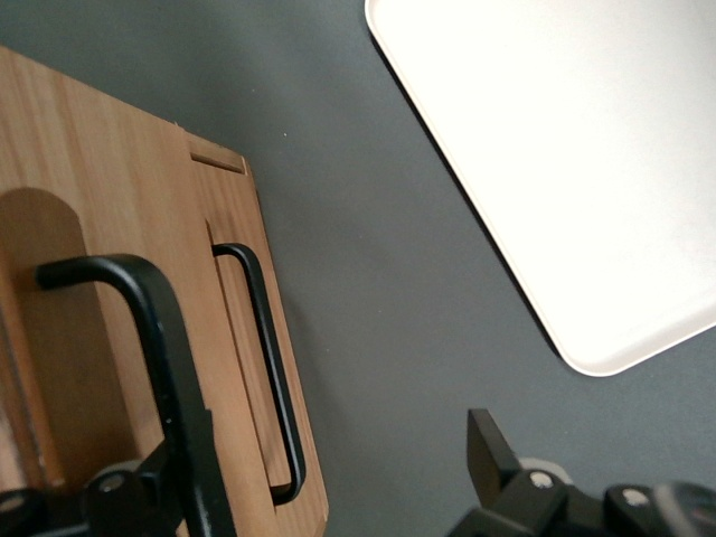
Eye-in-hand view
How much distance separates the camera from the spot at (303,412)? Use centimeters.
40 centimeters, roughly.

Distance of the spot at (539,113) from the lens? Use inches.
That's 14 inches.

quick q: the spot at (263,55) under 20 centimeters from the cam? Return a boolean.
false

